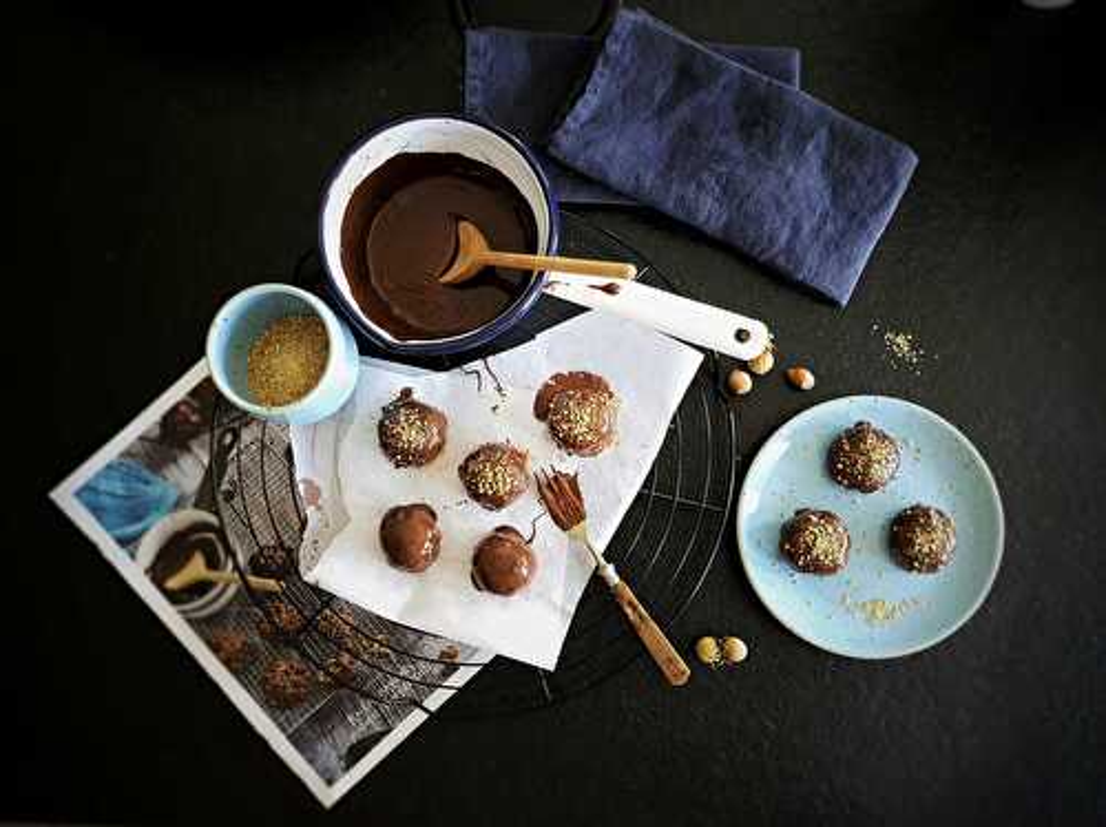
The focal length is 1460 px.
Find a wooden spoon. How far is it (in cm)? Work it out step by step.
Position in the image: (489, 257)
Edges: (456, 255), (635, 270)
Size in pixels = sqrt((635 - 456)^2 + (270 - 255)^2) = 180 px
Actual size: about 11.7 cm
Distance = focal length * actual size / size in pixels = 1460 * 11.7 / 180 = 94.9 cm
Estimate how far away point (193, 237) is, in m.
1.058
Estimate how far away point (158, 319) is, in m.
1.056
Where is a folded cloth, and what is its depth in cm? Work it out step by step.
Position in the image: (735, 153)
Edges: (589, 82), (881, 228)
Size in pixels = sqrt((881 - 589)^2 + (228 - 82)^2) = 326 px
Actual size: about 22.6 cm
Distance = focal length * actual size / size in pixels = 1460 * 22.6 / 326 = 101.2 cm
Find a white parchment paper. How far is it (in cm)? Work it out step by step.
Position in the image: (483, 419)
Edges: (315, 582), (695, 352)
Size in pixels = sqrt((695 - 315)^2 + (582 - 352)^2) = 444 px
Actual size: about 30.0 cm
Distance = focal length * actual size / size in pixels = 1460 * 30.0 / 444 = 98.6 cm
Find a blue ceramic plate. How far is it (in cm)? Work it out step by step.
Position in the image: (870, 571)
Edges: (750, 467), (987, 591)
Size in pixels = sqrt((987 - 750)^2 + (591 - 467)^2) = 267 px
Actual size: about 18.2 cm
Distance = focal length * actual size / size in pixels = 1460 * 18.2 / 267 = 99.5 cm
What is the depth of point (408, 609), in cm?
98.4
